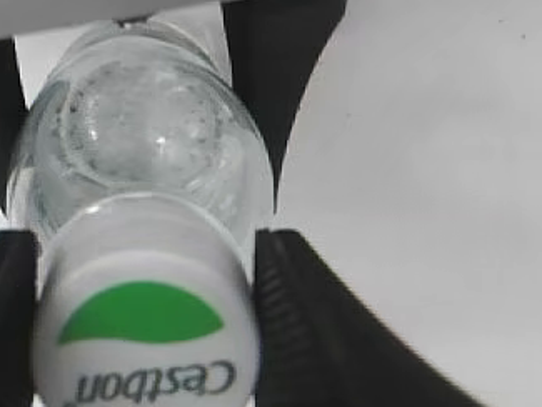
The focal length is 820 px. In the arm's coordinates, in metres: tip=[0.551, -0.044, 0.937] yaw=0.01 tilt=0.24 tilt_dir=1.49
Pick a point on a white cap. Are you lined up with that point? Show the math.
White cap: pixel (142, 354)
Going straight down, the gripper lands at: (147, 294)
Offset right in the picture: about -0.001 m
Offset up in the picture: about -0.001 m
Picture right, in the arm's axes = (cos(yaw), sin(yaw)) = (cos(0.01), sin(0.01)) = (1.000, 0.010)
Picture up, in the arm's axes = (-sin(yaw), cos(yaw)) = (-0.010, 1.000)
Move = offset right * picture right + offset up * picture up = -0.001 * (1.000, 0.010) + (-0.001) * (-0.010, 1.000) = (-0.001, -0.001) m
Target = tip + move = (0.551, -0.044) + (-0.001, -0.001) = (0.550, -0.045) m
Distance to move = sqrt((-0.001)^2 + (-0.001)^2) = 0.001 m
Lined up (within 0.02 m)? 0.001 < 0.02, so yes
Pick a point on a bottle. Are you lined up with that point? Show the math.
Bottle: pixel (142, 129)
Going straight down, the gripper lands at: (147, 294)
Offset right in the picture: about 0.001 m
Offset up in the picture: about 0.017 m
Picture right, in the arm's axes = (cos(yaw), sin(yaw)) = (cos(0.01), sin(0.01)) = (1.000, 0.010)
Picture up, in the arm's axes = (-sin(yaw), cos(yaw)) = (-0.010, 1.000)
Move = offset right * picture right + offset up * picture up = 0.001 * (1.000, 0.010) + 0.017 * (-0.010, 1.000) = (0.001, 0.017) m
Target = tip + move = (0.551, -0.044) + (0.001, 0.017) = (0.552, -0.027) m
Distance to move = sqrt(0.001^2 + 0.017^2) = 0.017 m
Lined up (within 0.02 m)? 0.017 < 0.02, so yes
